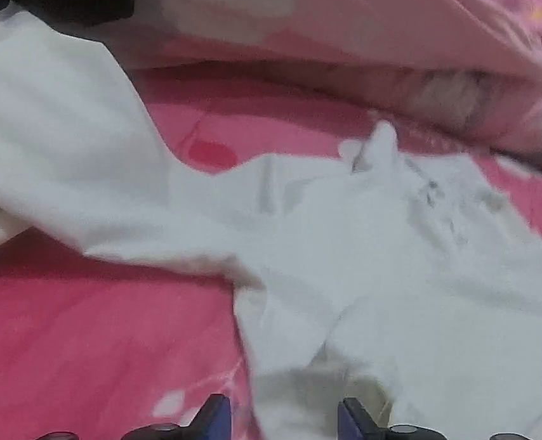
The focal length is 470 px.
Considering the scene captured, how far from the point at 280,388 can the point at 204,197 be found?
0.551 ft

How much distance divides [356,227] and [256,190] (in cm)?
8.9

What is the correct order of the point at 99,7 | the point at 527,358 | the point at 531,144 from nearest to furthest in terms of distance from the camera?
1. the point at 527,358
2. the point at 99,7
3. the point at 531,144

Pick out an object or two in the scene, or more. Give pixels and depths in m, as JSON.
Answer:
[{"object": "white garment", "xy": [409, 272], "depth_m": 0.377}]

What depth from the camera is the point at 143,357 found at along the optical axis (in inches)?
9.22

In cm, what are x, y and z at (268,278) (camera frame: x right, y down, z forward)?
(-0.1, 3.7, 30.2)

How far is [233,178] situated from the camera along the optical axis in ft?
1.34

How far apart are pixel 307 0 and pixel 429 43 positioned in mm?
182

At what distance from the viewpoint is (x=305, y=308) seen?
298 mm

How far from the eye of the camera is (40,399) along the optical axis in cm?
19.3

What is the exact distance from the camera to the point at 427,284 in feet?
1.21

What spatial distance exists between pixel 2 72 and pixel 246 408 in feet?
0.82

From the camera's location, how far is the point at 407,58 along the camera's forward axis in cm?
58.1

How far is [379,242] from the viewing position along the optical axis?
1.302 ft

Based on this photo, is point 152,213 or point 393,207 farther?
point 393,207

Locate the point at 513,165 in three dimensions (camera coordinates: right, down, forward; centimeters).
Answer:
(43.8, -11.3, 79.1)

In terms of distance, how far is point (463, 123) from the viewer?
73.3 centimetres

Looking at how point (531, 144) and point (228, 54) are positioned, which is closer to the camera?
point (228, 54)
